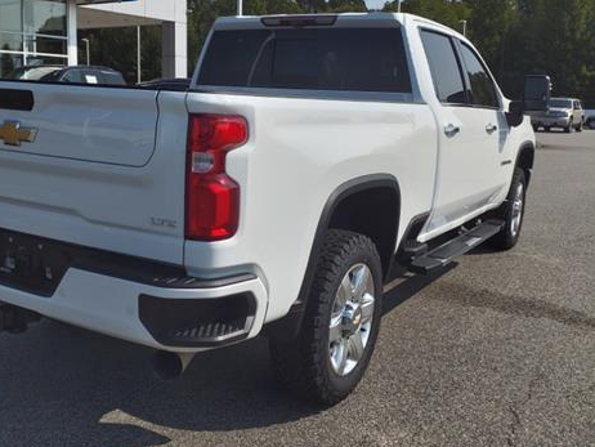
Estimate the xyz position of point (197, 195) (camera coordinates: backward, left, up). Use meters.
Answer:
(-2.48, 0.36, 0.10)

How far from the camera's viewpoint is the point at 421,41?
4.51 m

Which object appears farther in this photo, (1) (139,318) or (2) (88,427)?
(2) (88,427)

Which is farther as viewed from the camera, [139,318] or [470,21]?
[470,21]

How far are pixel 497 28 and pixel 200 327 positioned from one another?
252ft

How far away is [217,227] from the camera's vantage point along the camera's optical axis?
2.51 m

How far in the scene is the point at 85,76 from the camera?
12.9 m

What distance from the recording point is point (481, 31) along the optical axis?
74.9m

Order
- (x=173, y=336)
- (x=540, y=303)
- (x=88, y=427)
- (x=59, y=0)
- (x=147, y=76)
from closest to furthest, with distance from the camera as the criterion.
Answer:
(x=173, y=336), (x=88, y=427), (x=540, y=303), (x=59, y=0), (x=147, y=76)

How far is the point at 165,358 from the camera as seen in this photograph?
9.00 ft

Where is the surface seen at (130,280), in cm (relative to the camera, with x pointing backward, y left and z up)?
(-254, 62, -21)

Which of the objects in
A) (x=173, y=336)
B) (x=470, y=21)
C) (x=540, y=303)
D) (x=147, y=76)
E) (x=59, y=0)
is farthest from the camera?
(x=470, y=21)

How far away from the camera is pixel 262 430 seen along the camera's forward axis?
3.21 metres

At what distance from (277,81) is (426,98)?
1048 millimetres

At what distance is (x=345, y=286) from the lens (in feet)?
11.1

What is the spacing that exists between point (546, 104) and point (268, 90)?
2.58 meters

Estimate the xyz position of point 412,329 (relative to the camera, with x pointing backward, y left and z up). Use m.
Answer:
(-4.63, -0.75, -0.69)

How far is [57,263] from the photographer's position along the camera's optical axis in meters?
2.91

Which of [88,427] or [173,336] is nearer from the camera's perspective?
[173,336]

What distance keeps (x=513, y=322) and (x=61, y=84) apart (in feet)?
11.2

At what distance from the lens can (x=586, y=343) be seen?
448cm

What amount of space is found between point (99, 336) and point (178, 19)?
28.8m

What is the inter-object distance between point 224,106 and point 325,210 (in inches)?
31.2
